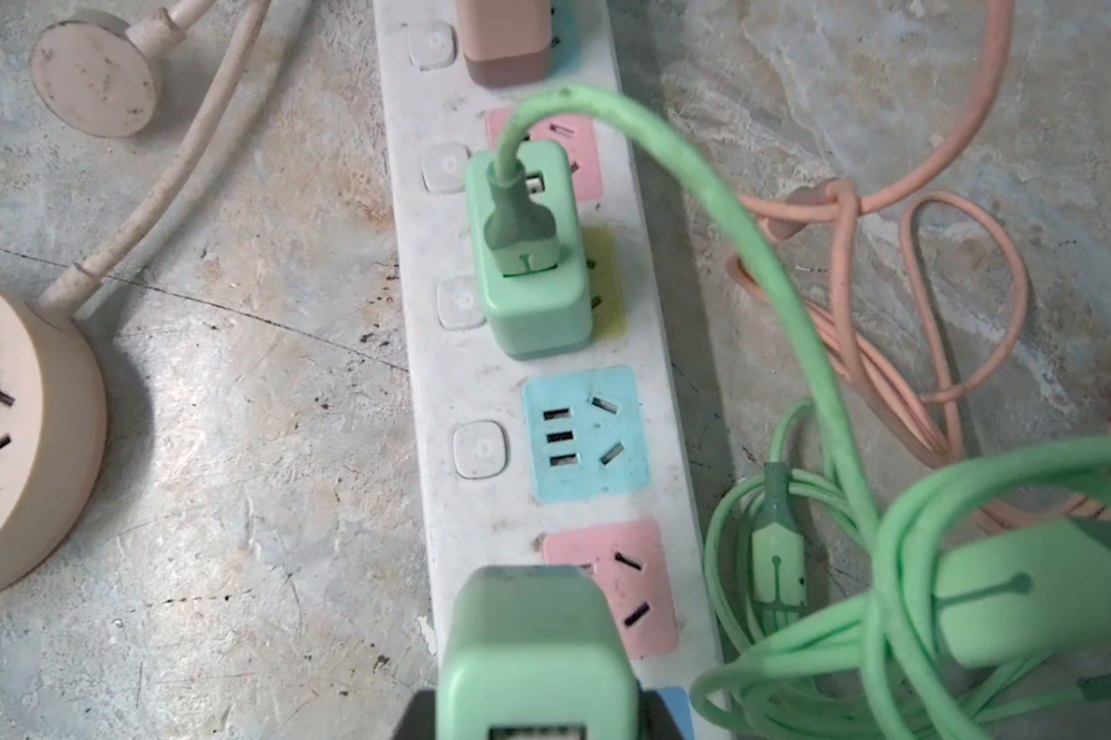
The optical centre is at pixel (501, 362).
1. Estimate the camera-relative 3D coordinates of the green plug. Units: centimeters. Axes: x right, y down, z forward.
(-0.1, 3.3, 8.0)
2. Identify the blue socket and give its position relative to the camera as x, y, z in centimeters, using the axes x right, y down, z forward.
(1.4, 1.9, 18.3)
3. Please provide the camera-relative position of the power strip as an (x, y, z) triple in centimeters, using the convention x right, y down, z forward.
(-2.0, 0.3, 18.7)
